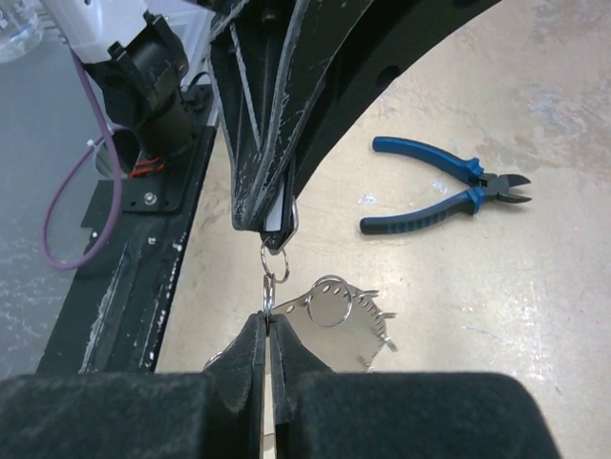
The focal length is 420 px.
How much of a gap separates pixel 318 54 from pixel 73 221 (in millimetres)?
417

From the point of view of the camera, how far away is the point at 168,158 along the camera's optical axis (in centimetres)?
46.3

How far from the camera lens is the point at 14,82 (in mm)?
619

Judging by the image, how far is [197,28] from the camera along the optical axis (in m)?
0.616

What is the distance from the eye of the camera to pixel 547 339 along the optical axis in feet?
1.061

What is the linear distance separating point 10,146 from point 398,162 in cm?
50.9

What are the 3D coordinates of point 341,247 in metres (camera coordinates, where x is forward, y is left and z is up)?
(0.390, -0.033, -0.017)

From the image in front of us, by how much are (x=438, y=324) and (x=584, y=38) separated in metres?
0.385

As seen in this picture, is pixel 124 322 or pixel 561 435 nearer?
pixel 561 435

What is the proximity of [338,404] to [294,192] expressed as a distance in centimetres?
13.3

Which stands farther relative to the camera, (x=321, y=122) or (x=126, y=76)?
(x=126, y=76)

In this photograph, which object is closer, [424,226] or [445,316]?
[445,316]

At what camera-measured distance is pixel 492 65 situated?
0.487 meters

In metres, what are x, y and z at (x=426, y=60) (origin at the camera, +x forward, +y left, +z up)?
(0.508, -0.143, 0.201)

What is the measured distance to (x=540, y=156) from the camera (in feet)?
1.353

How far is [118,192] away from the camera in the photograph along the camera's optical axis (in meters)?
0.409

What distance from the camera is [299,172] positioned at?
0.519 feet

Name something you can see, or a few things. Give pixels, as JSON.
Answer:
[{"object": "plate", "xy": [338, 330]}]
